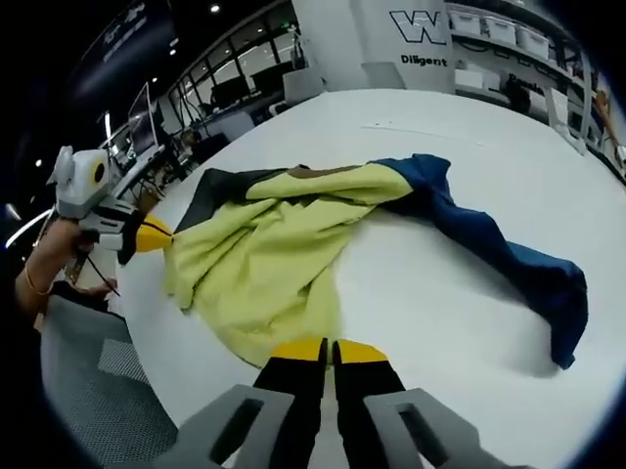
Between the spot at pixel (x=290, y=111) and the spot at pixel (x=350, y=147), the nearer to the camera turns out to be the spot at pixel (x=350, y=147).
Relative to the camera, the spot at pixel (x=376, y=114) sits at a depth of 17.9 inches.
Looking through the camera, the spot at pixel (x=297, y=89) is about 69.6 inches away.
